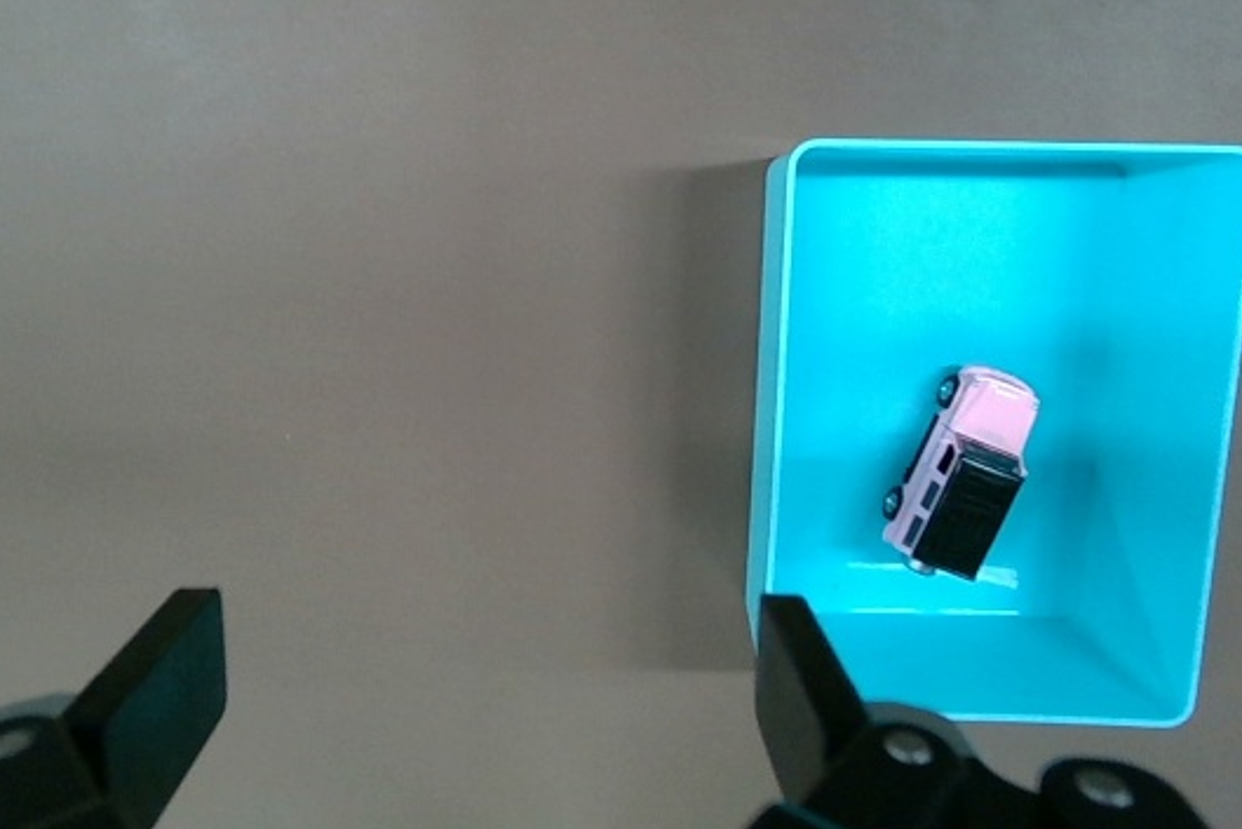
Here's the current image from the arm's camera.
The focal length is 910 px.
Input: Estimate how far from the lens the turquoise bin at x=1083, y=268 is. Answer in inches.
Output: about 21.2 inches
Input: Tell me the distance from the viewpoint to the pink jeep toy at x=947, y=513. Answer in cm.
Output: about 50.3 centimetres
